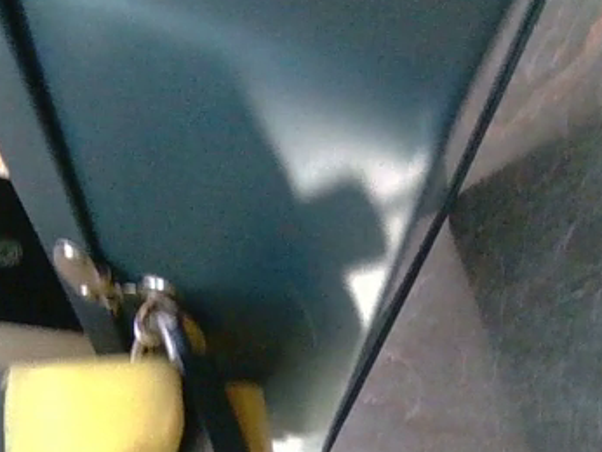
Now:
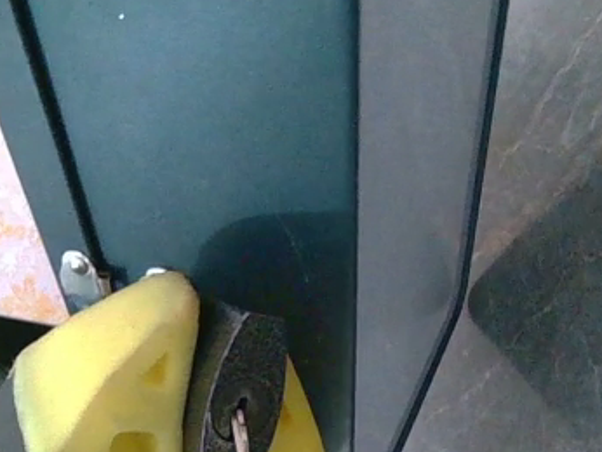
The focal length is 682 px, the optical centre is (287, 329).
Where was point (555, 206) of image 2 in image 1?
[507, 134]
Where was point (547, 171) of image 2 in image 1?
[507, 99]
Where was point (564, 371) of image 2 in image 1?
[481, 287]
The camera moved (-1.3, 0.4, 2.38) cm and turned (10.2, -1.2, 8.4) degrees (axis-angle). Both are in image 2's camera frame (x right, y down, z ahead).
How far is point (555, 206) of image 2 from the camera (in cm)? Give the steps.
Same point in image 1: (507, 134)
Lens distortion: small
Without the rotation = (507, 134) rotated by (-10.2, 1.2, -8.4) degrees = (493, 229)
Parallax in x = 493 − 555 = -62 px
Pixels from centre = 493 − 287 = 206 px
Depth = (focal length × move right − pixels from centre × move ahead) ÷ parallax = (682 × (-1.3) − 206 × 2.38) ÷ (-62) = (-886.6 − 490.28) ÷ (-62) = -1376.88 ÷ (-62) = 22.2 cm
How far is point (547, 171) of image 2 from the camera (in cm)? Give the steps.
Same point in image 1: (507, 99)
Lens distortion: small
Without the rotation = (507, 99) rotated by (-10.2, 1.2, -8.4) degrees = (486, 197)
Parallax in x = 486 − 547 = -61 px
Pixels from centre = 486 − 287 = 199 px
Depth = (focal length × move right − pixels from centre × move ahead) ÷ parallax = (682 × (-1.3) − 199 × 2.38) ÷ (-61) = (-886.6 − 473.62) ÷ (-61) = -1360.22 ÷ (-61) = 22.3 cm
